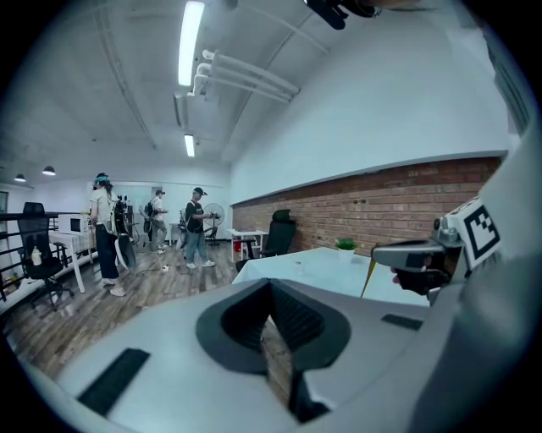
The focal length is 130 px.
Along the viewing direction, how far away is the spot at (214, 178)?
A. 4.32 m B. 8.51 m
A
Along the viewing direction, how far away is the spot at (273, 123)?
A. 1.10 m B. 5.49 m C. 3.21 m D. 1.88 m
D
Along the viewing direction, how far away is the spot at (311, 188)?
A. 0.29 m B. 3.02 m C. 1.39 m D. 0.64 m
C
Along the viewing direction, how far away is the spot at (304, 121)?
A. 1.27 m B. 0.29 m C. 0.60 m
A
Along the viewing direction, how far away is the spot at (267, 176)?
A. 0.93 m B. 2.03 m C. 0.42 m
B
